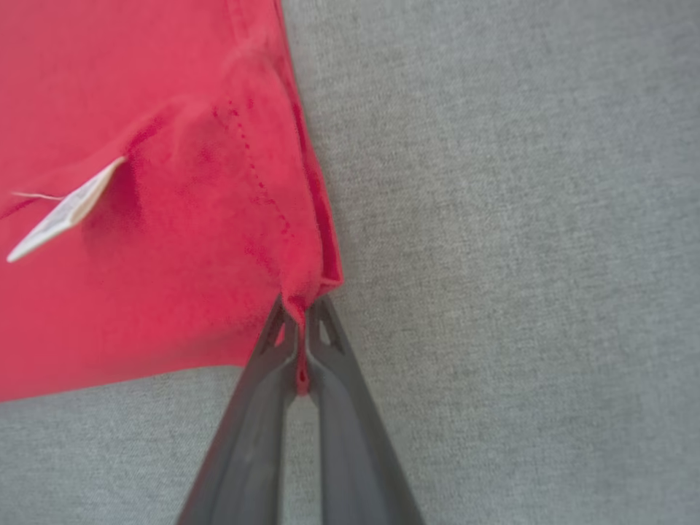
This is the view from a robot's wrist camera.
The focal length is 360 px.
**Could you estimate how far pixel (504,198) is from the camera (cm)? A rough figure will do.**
12 centimeters

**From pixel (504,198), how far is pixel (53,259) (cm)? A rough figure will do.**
17 centimeters

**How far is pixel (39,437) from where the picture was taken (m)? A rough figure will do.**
0.13 meters

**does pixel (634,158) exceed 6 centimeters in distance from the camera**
Yes

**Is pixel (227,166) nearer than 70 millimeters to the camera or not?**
No

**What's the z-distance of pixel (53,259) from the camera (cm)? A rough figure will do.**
13 centimeters

